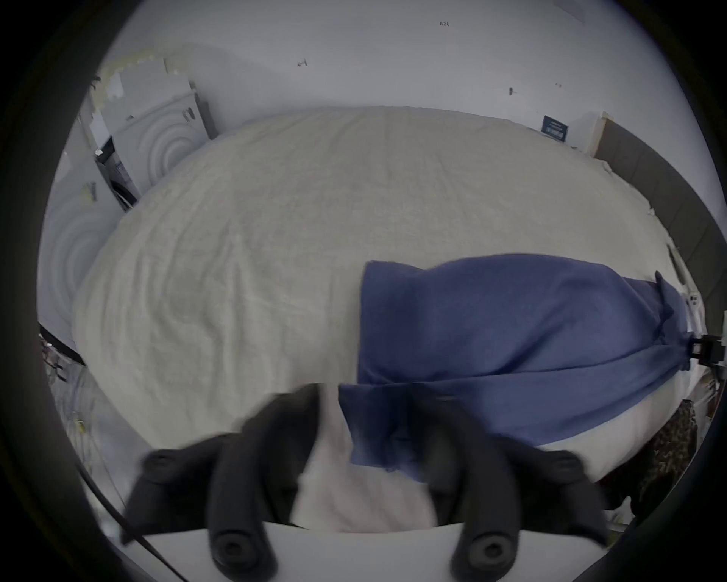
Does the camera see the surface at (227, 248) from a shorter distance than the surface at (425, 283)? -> no
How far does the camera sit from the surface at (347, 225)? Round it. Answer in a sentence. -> Relative to the camera, the surface at (347, 225) sits at a depth of 0.21 m.
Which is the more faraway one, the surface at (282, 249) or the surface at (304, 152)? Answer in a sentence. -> Checking the surface at (282, 249) against the surface at (304, 152), the farther from the camera turns out to be the surface at (304, 152).
